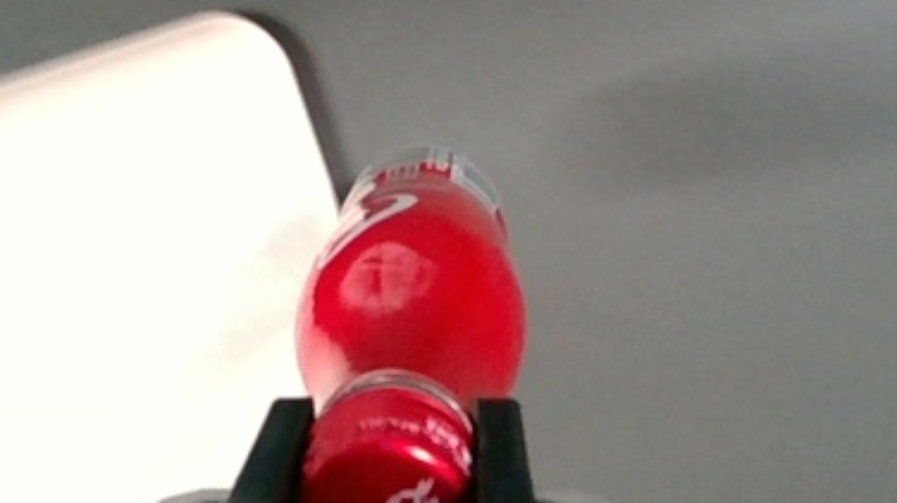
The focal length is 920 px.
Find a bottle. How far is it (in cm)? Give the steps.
Location: (411, 315)
Edge pixels: (304, 374), (516, 374)
Apparent size = 516 - 304 = 212 px
True size ~ 4.1 cm
Distance from the camera = focal length * true size / apparent size = 920 * 4.1 / 212 = 17.8 cm
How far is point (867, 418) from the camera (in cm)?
44.4
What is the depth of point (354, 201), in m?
0.229
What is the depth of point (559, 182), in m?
0.432
